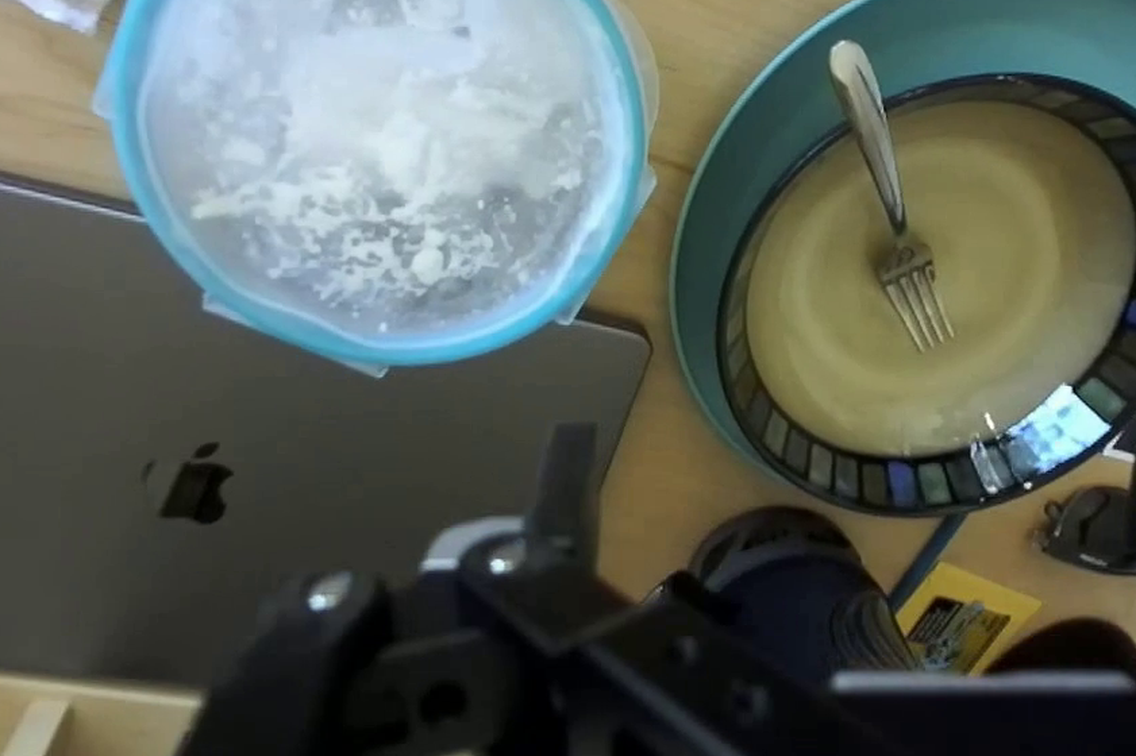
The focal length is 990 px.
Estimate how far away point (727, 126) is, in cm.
40.1
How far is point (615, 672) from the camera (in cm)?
8.8
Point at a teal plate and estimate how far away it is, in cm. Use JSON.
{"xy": [1100, 15], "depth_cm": 40.3}
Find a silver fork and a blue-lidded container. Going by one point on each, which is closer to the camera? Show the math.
Silver fork: at (877, 150), depth ≈ 35.9 cm
Blue-lidded container: at (382, 115), depth ≈ 31.6 cm
Comparison: 31.6 < 35.9
Closer: blue-lidded container
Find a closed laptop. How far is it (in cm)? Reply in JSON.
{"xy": [6, 424], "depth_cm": 40.8}
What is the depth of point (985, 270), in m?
0.450
